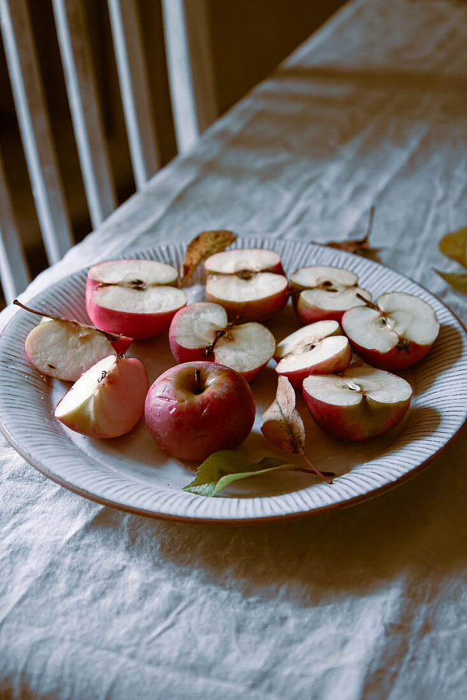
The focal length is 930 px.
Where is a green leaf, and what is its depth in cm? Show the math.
Location: (229, 470)
Opposite edges: (183, 489), (301, 469)
Apparent size = √((301 − 183)² + (489 − 469)²) = 120 px
Physical size ≈ 6.9 cm
Depth = focal length × physical size ÷ apparent size = 930 × 6.9 ÷ 120 = 53.5 cm
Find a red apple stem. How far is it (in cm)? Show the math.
Location: (69, 320)
Opposite edges: (14, 303), (119, 336)
Apparent size = √((119 − 14)² + (336 − 303)²) = 110 px
Physical size ≈ 7.4 cm
Depth = focal length × physical size ÷ apparent size = 930 × 7.4 ÷ 110 = 62.6 cm
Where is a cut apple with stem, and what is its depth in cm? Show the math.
Location: (68, 345)
Opposite edges: (25, 342), (124, 351)
Apparent size = √((124 − 25)² + (351 − 342)²) = 99 px
Physical size ≈ 6.7 cm
Depth = focal length × physical size ÷ apparent size = 930 × 6.7 ÷ 99 = 62.9 cm
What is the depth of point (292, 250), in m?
0.776
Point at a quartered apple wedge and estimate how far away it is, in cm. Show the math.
Location: (356, 401)
Opposite edges: (306, 401), (409, 400)
Apparent size = √((409 − 306)² + (401 − 400)²) = 103 px
Physical size ≈ 6.4 cm
Depth = focal length × physical size ÷ apparent size = 930 × 6.4 ÷ 103 = 57.8 cm
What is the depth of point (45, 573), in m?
0.523
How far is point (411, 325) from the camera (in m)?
0.654
